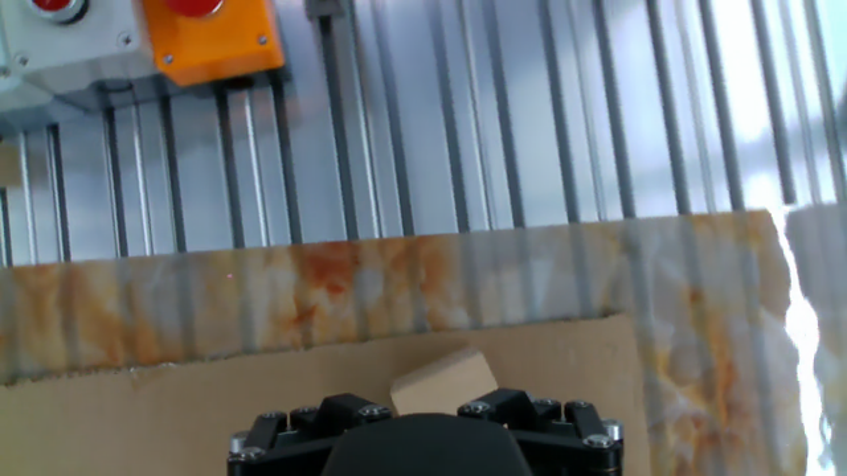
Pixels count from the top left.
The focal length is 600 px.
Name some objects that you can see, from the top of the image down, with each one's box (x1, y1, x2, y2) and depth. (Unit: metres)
1. orange control box: [143, 0, 285, 87], 0.368 m
2. brown cardboard sheet: [0, 144, 21, 188], 0.421 m
3. marble patterned sheet: [0, 213, 807, 475], 0.433 m
4. brown cardboard sheet: [0, 316, 650, 476], 0.407 m
5. brown cardboard sheet: [390, 348, 499, 415], 0.356 m

